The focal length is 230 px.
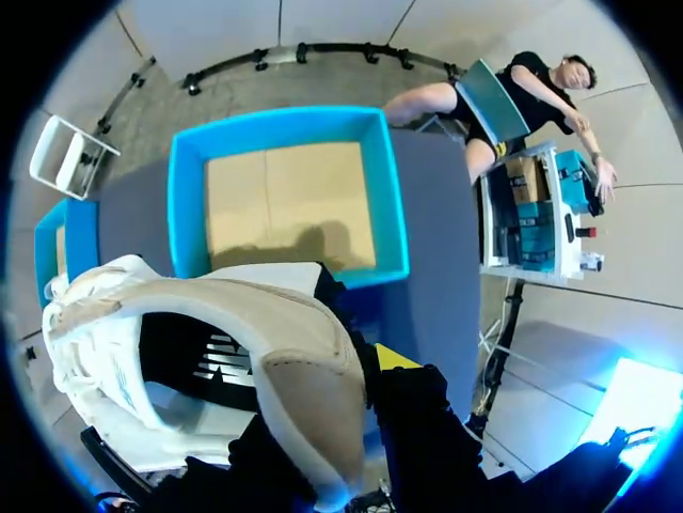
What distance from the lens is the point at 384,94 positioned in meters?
1.259

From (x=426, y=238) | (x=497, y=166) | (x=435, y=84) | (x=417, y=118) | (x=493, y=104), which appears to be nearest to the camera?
(x=426, y=238)

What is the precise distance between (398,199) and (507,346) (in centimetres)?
203.3

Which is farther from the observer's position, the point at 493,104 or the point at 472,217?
the point at 493,104

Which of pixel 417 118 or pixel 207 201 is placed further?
pixel 417 118

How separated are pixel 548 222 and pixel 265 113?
154.6cm

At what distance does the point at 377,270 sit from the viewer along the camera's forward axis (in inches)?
16.51

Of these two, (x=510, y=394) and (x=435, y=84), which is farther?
(x=510, y=394)

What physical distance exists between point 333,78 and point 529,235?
165.0 cm

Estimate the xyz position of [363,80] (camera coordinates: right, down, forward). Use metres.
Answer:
(0.051, -1.295, 1.211)

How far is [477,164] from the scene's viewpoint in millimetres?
822

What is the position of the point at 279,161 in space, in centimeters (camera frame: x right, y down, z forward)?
(-16.1, -21.2, 41.8)

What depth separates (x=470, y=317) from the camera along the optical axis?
57.8 centimetres

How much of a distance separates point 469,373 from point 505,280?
1.419 metres

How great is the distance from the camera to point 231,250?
0.406m

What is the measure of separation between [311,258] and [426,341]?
36.1 centimetres

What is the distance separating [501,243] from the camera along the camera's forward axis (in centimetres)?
134.4

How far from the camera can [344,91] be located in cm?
118.6

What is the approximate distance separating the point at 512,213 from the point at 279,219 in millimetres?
1401

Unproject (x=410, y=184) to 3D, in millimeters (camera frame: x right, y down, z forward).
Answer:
(129, -188, 503)

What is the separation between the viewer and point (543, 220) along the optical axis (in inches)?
39.66

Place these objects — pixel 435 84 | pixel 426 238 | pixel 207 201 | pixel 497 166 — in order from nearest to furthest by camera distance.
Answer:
pixel 207 201 < pixel 426 238 < pixel 435 84 < pixel 497 166

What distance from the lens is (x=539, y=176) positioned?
96.1 cm
